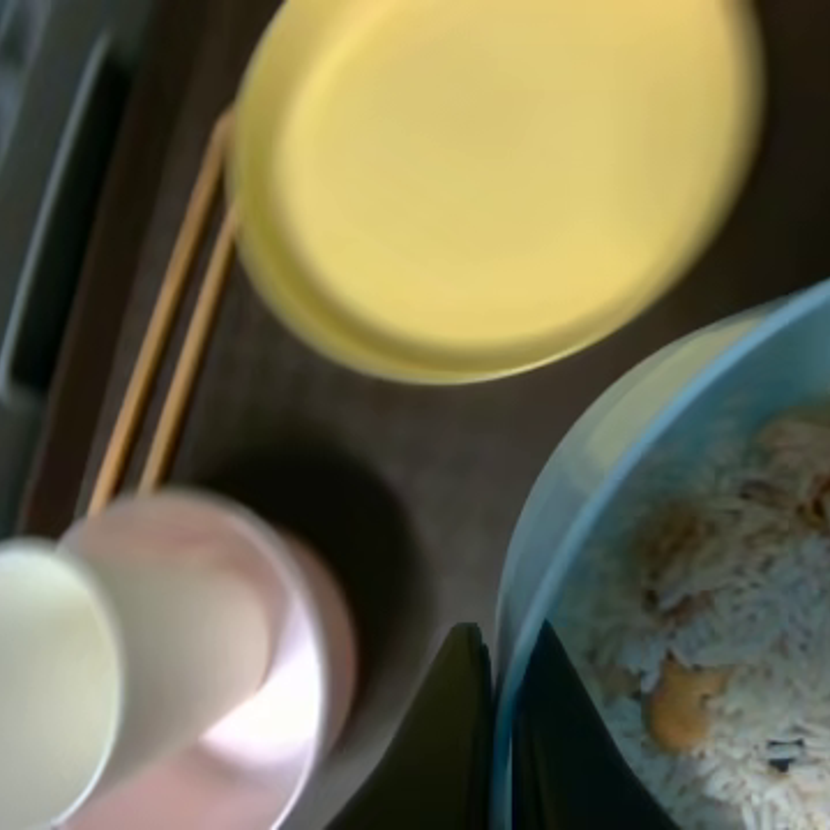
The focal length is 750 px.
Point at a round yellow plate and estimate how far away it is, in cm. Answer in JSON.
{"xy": [489, 153], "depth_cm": 26.7}
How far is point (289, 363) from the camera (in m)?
0.288
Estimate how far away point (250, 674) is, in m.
0.262
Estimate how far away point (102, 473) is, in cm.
30.4
